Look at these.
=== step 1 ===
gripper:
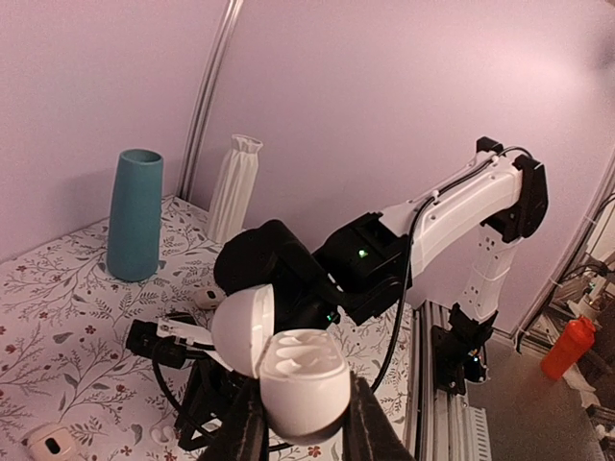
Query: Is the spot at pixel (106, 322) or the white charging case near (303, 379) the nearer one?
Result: The white charging case near (303, 379)
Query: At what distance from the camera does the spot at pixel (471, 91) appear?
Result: Roughly 621 millimetres
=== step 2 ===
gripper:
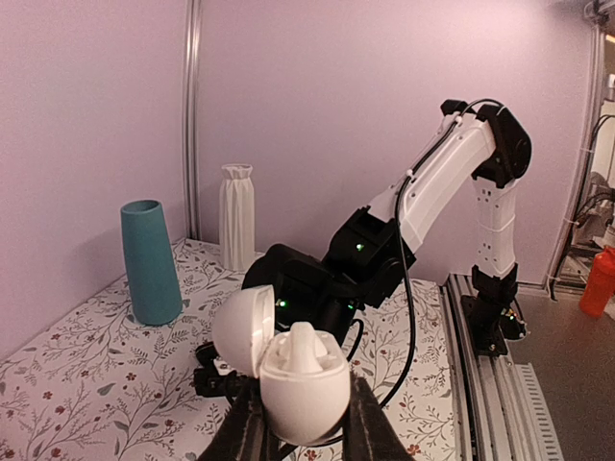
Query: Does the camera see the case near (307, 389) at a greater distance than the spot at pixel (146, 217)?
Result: No
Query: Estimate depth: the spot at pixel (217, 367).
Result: Roughly 290 millimetres
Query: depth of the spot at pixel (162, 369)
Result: Roughly 441 millimetres
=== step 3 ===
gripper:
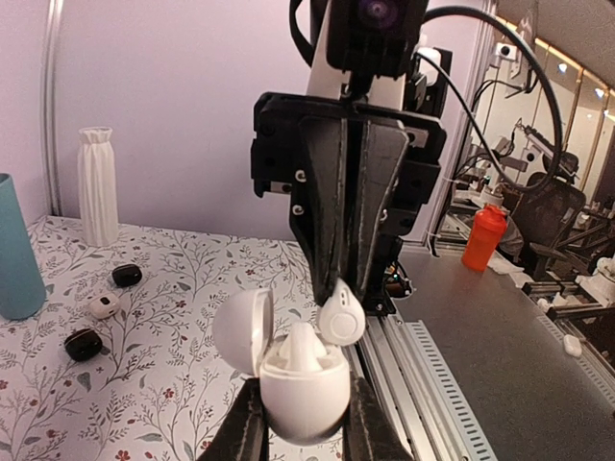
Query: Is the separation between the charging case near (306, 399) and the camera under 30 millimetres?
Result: No
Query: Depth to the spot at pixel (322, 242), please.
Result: Roughly 116 millimetres
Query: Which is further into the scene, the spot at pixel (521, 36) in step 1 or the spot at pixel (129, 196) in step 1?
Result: The spot at pixel (521, 36) in step 1
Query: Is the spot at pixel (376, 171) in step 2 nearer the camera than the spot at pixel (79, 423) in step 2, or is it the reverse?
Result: The spot at pixel (79, 423) in step 2
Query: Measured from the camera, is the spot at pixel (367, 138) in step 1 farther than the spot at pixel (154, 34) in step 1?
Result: Yes
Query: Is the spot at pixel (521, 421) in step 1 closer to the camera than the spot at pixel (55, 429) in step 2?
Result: No
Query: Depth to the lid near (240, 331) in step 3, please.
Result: Roughly 85 millimetres
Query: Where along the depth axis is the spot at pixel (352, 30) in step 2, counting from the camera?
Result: Roughly 664 millimetres
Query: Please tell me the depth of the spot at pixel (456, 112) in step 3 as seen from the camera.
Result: Roughly 734 millimetres
